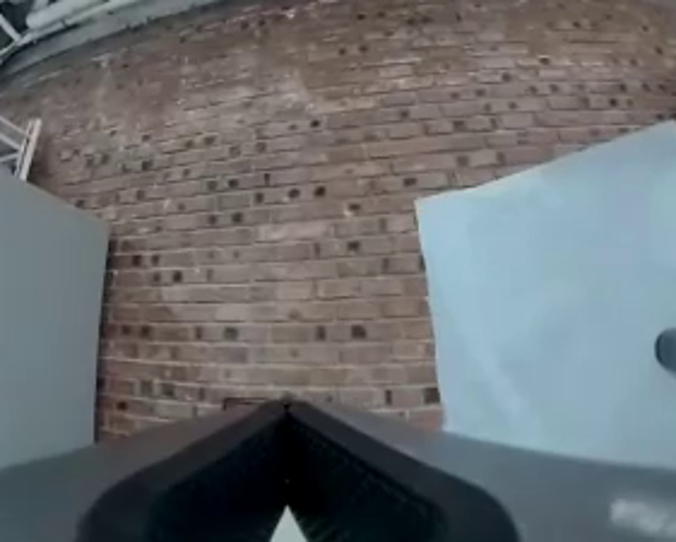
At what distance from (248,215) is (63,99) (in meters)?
1.174

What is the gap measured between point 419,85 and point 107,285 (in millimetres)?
1236

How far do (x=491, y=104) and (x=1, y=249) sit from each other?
1413 millimetres

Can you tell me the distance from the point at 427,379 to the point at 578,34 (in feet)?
4.195

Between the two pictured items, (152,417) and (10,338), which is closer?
(10,338)

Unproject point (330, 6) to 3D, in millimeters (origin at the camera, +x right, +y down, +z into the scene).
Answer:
(6, -1010, 1175)

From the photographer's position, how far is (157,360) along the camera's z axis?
101.3 centimetres

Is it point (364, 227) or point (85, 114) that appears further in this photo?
point (85, 114)

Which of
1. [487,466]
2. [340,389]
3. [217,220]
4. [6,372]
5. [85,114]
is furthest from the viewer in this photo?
[85,114]

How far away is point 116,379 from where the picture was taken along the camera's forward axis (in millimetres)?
1012

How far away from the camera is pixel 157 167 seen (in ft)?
3.687

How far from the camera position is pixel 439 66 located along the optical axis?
3.560 ft

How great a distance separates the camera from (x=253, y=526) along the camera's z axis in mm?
93

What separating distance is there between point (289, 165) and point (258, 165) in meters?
0.103

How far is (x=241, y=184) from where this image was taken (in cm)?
108.1

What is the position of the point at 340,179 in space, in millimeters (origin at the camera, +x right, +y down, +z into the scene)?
(11, -269, 1052)

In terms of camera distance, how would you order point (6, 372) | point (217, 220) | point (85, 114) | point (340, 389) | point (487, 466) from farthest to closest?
point (85, 114), point (217, 220), point (340, 389), point (6, 372), point (487, 466)

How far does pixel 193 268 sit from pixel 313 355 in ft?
1.460

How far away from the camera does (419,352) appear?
95.7 centimetres

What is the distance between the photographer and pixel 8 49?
1.164 m

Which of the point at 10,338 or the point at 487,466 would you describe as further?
the point at 10,338

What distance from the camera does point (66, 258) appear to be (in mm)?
832

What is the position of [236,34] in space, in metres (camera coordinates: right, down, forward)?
(-0.374, -0.926, 1.196)
